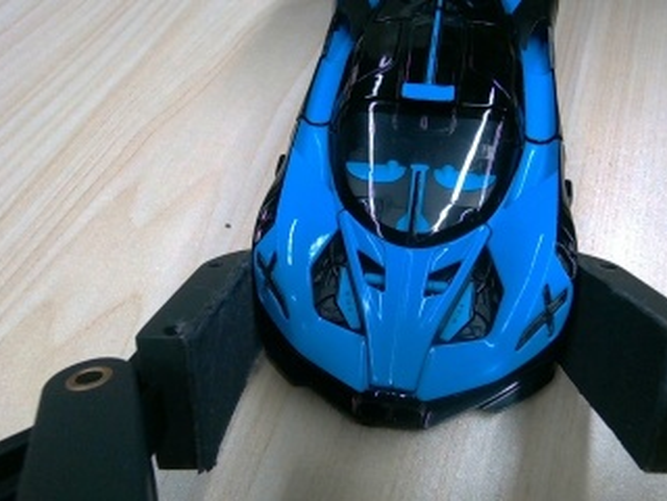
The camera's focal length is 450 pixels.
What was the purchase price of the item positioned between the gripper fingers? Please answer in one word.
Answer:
Unknown
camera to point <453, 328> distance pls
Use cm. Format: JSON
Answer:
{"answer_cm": 7.6}
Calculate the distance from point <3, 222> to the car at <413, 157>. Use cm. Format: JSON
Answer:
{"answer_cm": 12.3}
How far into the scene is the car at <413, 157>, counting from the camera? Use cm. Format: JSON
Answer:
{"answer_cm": 8.6}
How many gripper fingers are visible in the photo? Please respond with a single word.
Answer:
Two
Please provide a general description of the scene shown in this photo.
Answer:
A blue and black toy car rests on a light surface with a wood-grain pattern, its front end facing the camera. Two dark gripper fingers are positioned on either side of the front of the car.
